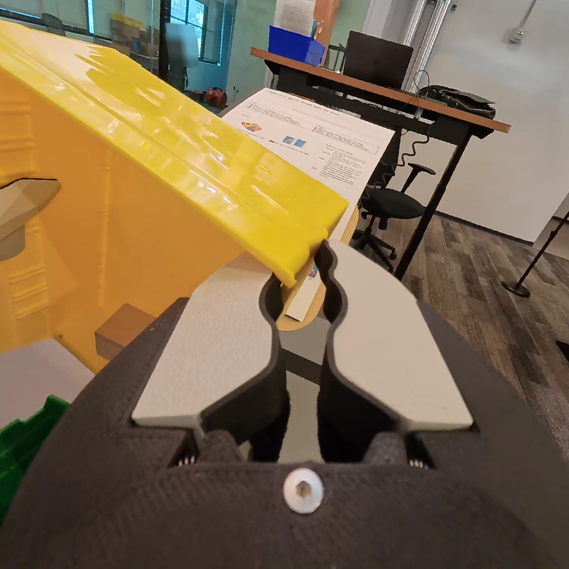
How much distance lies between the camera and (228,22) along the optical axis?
15.134 ft

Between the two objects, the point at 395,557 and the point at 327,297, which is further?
the point at 327,297

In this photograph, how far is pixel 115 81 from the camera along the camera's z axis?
0.161m

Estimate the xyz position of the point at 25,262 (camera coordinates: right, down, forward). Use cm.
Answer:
(-19.6, -1.8, 26.2)

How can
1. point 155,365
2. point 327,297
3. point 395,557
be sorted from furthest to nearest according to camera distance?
1. point 327,297
2. point 155,365
3. point 395,557

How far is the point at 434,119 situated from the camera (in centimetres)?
144.3

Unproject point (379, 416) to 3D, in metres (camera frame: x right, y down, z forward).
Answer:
(0.019, 0.026, 0.065)

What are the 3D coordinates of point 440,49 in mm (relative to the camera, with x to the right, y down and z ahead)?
(1802, -2702, 3494)

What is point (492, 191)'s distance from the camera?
3.970 metres

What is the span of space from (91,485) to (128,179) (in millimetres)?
218

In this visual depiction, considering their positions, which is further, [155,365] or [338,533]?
[155,365]

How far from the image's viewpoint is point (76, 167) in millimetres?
233

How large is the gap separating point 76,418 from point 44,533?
1.9 cm

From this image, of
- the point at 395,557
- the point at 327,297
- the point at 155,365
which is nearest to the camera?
the point at 395,557

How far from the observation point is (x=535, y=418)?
0.063m

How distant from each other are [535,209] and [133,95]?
5.061 m

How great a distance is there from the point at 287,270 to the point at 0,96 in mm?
210

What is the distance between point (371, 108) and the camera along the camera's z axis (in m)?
1.475

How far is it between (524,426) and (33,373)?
60.1cm

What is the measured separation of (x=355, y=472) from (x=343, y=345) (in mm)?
30

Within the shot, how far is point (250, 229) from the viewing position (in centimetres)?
11.1

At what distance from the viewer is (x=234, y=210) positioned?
0.380 feet
